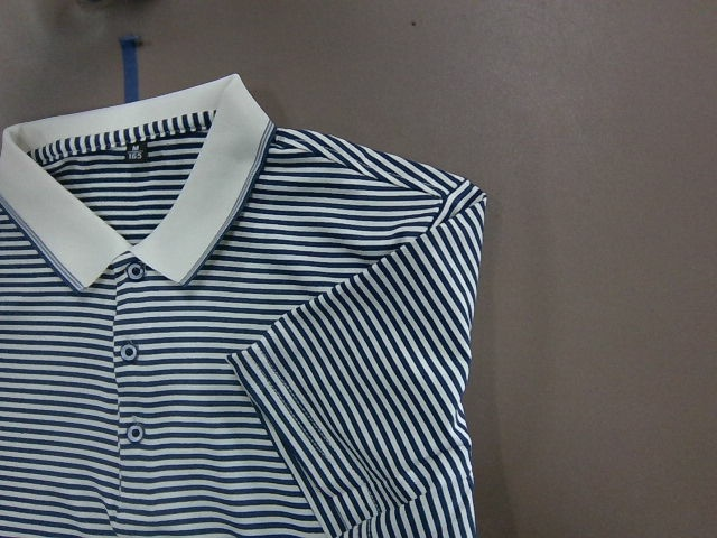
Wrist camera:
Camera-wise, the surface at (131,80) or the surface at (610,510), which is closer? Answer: the surface at (610,510)
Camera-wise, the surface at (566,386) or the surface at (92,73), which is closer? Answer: the surface at (566,386)
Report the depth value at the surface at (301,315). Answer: 11.9 in
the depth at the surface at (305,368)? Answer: 11.9 in
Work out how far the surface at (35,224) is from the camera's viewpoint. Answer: 13.0 in
